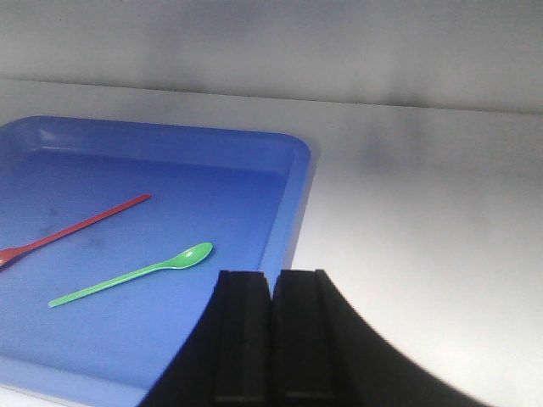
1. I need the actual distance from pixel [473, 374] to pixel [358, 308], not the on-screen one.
0.075 m.
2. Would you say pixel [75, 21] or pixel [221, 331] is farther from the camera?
Pixel [75, 21].
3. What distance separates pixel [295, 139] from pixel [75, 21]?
0.363 m.
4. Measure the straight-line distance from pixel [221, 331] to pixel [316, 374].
0.022 m.
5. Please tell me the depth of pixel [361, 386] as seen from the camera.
0.065 m.
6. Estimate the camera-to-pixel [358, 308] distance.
0.281 m.
